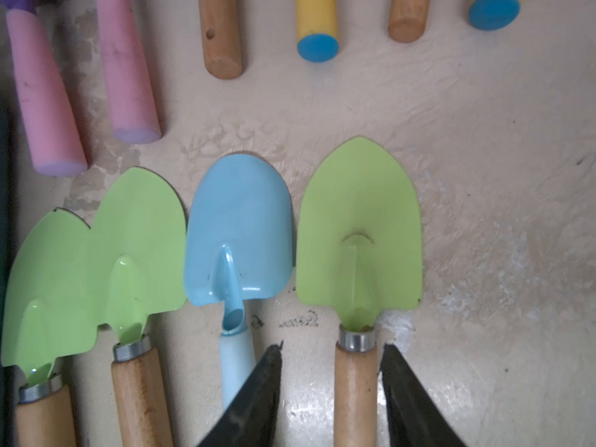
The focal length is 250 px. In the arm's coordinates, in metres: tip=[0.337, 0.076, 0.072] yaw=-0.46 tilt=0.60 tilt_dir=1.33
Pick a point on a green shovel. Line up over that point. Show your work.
Green shovel: pixel (360, 246)
Spot straight below the gripper: (344, 335)
Gap right in the picture ~ 0.008 m
Gap up in the picture ~ 0.043 m
Picture right, in the arm's axes = (cos(yaw), sin(yaw)) = (cos(-0.46), sin(-0.46)) = (0.896, -0.444)
Picture up, in the arm's axes = (-sin(yaw), cos(yaw)) = (0.444, 0.896)
Move = gap right * picture right + gap up * picture up = 0.008 * (0.896, -0.444) + 0.043 * (0.444, 0.896) = (0.026, 0.035) m
Goal = tip + move = (0.337, 0.076) + (0.026, 0.035) = (0.363, 0.111) m
Distance to move = sqrt(0.026**2 + 0.035**2) = 0.044 m
Lined up before the move (within 0.02 m)? 0.044 >= 0.02, so no
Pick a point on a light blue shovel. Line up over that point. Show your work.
Light blue shovel: pixel (238, 255)
Spot straight below the gripper: (344, 335)
Gap right in the picture ~ -0.060 m
Gap up in the picture ~ 0.038 m
Picture right, in the arm's axes = (cos(yaw), sin(yaw)) = (cos(-0.46), sin(-0.46)) = (0.896, -0.444)
Picture up, in the arm's axes = (-sin(yaw), cos(yaw)) = (0.444, 0.896)
Move = gap right * picture right + gap up * picture up = -0.060 * (0.896, -0.444) + 0.038 * (0.444, 0.896) = (-0.037, 0.061) m
Goal = tip + move = (0.337, 0.076) + (-0.037, 0.061) = (0.300, 0.137) m
Distance to move = sqrt((-0.037)**2 + 0.061**2) = 0.071 m
Lined up before the move (within 0.02 m)? 0.071 >= 0.02, so no
